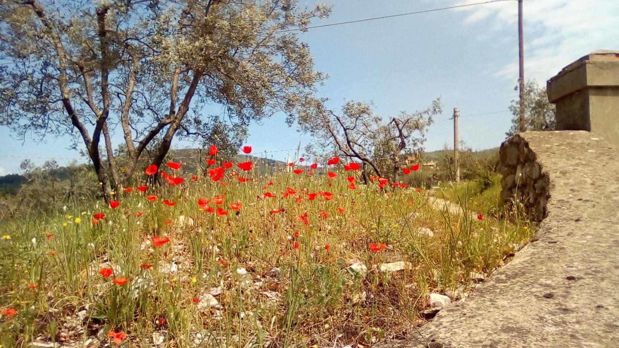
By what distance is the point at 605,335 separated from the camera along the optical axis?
1.70 meters

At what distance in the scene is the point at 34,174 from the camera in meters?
16.7

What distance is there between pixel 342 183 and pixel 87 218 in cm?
314

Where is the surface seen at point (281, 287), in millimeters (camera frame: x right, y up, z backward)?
(-220, -896, -2684)

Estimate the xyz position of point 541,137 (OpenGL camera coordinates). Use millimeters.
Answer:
(3281, 510, -4805)

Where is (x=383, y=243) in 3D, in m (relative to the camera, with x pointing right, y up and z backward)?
(0.68, -0.64, -3.11)

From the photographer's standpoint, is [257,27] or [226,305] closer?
[226,305]

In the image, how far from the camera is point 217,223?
11.9ft

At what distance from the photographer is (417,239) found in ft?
10.3

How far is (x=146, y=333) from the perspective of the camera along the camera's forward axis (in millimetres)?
2168

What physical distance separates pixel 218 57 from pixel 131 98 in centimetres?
451

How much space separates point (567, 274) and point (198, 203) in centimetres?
267

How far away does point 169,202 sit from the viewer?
9.75 feet

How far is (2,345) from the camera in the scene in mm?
1830

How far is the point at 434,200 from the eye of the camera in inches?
182

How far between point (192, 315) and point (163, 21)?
8.88 m

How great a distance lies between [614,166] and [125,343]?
199 inches

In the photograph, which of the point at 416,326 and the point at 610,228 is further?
the point at 610,228

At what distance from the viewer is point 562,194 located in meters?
3.67

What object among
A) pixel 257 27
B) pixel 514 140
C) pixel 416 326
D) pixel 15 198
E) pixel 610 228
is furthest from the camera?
pixel 257 27

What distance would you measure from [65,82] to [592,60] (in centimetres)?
1242

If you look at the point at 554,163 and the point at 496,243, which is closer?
the point at 496,243

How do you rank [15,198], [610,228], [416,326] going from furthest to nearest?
[15,198] → [610,228] → [416,326]
